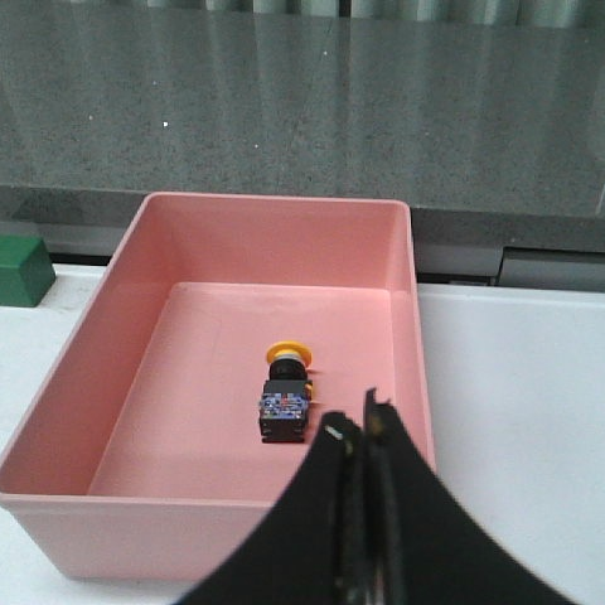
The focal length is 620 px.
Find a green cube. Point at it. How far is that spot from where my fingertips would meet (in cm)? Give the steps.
Where the fingertips would meet: at (365, 458), depth ≈ 11.7 cm
Green cube: at (13, 270), depth ≈ 56.0 cm
Ahead = object depth − fingertip depth = 56.0 − 11.7 = 44.3 cm
Right of the fingertips ≈ -30.3 cm
Down from the fingertips ≈ -4.8 cm
Total distance = √(ahead² + right² + down²) = √(44.3² + (-30.3)² + (-4.8)²) = 53.9 cm
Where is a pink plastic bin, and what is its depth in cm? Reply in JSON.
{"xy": [135, 469], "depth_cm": 45.2}
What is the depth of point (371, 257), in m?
0.594
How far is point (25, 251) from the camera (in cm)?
57.7
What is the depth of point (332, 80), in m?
0.820
